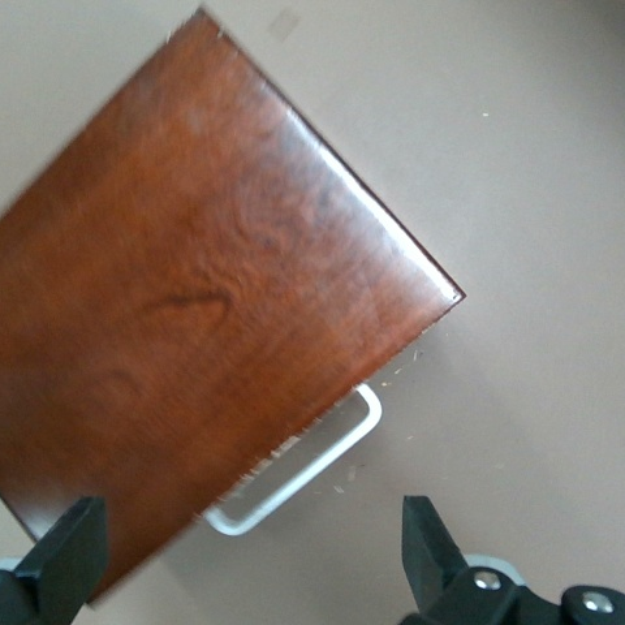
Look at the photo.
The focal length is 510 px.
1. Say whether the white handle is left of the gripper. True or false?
False
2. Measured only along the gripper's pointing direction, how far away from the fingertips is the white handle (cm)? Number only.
37.0
